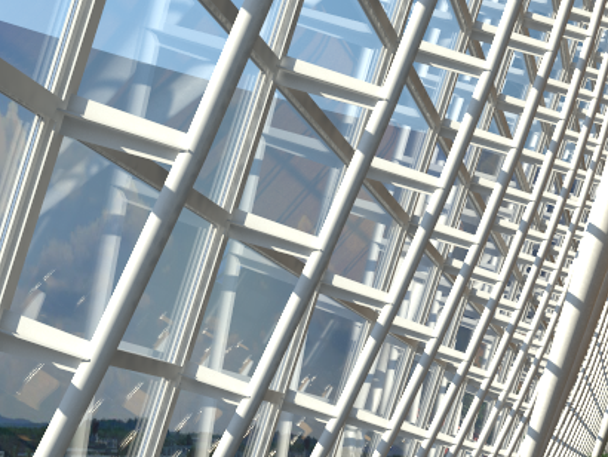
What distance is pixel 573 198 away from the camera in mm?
27871

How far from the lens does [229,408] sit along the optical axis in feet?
35.4

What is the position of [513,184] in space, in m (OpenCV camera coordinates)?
(3.37, -0.72, 21.35)

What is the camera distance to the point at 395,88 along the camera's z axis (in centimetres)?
931

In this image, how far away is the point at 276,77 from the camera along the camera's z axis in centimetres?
958

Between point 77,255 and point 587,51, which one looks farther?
point 587,51

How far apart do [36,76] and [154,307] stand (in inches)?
95.3

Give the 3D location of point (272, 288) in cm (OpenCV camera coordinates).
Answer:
(-26, 50, 1100)

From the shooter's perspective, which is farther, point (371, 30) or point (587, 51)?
point (587, 51)

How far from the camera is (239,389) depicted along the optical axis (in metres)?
9.23

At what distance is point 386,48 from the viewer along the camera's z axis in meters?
12.2

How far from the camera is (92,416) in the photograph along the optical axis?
831 centimetres

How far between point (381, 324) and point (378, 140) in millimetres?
2854

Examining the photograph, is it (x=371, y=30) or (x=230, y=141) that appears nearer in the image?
(x=230, y=141)

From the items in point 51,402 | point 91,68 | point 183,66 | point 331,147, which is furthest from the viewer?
point 331,147

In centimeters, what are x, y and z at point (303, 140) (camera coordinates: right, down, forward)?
(1, -68, 1074)

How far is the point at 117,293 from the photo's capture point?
661 cm

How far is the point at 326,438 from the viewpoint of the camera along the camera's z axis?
460 inches

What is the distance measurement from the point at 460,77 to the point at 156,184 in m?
7.91

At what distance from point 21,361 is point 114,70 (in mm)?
1633

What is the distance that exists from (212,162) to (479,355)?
1494cm

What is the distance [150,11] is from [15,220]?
1.55m

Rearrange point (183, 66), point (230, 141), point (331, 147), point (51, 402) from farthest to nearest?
1. point (331, 147)
2. point (230, 141)
3. point (183, 66)
4. point (51, 402)
